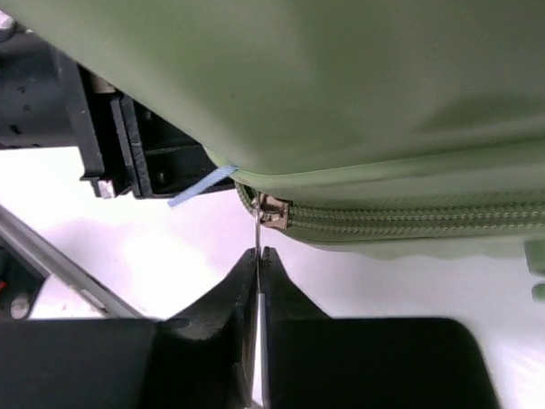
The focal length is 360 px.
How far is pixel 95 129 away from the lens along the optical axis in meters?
0.155

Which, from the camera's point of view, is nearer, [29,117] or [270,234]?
[29,117]

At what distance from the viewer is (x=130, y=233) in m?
0.338

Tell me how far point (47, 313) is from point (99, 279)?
8.7 centimetres

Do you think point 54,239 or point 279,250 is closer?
point 279,250

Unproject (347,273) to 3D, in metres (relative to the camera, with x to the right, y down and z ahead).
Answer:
(0.047, 0.044, 0.224)

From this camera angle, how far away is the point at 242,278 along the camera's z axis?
0.120 meters

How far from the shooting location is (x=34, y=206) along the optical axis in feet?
1.448

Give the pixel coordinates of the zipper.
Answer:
(417,216)

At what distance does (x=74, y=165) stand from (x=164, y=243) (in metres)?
0.192

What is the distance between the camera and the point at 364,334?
0.033 meters

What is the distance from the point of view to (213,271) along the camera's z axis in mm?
278

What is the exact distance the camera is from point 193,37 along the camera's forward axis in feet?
0.242

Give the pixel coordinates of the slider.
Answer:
[272,213]

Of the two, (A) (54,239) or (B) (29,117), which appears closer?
(B) (29,117)

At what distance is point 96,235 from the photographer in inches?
14.37

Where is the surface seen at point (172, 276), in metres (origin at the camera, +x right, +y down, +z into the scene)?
(-0.084, 0.060, 0.298)

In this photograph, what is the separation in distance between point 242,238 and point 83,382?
239mm

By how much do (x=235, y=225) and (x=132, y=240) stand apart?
119 mm
